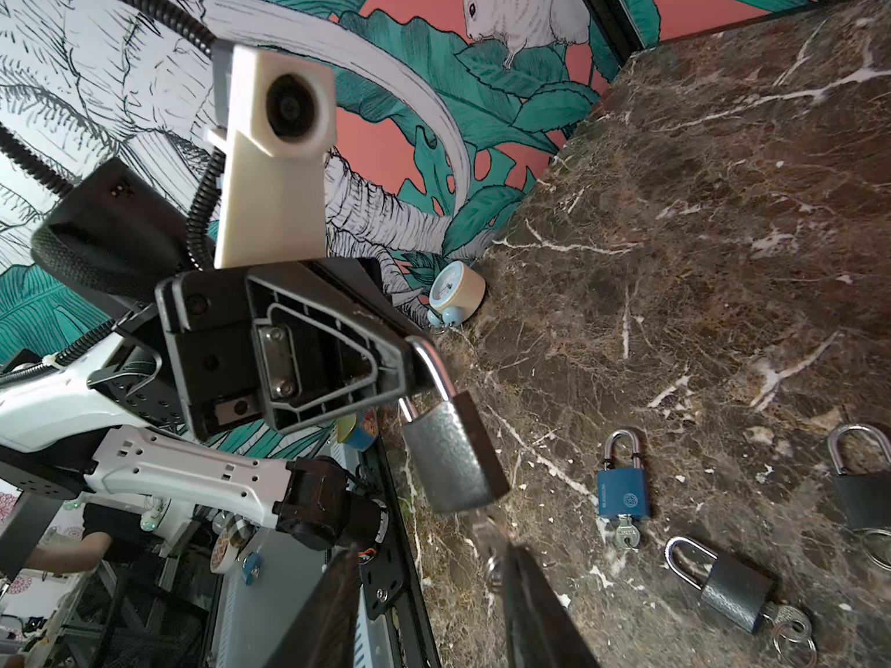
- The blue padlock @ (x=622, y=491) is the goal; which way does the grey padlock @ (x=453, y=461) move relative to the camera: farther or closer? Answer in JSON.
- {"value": "farther"}
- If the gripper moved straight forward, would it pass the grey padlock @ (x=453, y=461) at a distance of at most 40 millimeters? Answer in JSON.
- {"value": true}
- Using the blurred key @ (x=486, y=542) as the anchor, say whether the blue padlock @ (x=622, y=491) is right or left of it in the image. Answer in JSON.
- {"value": "right"}
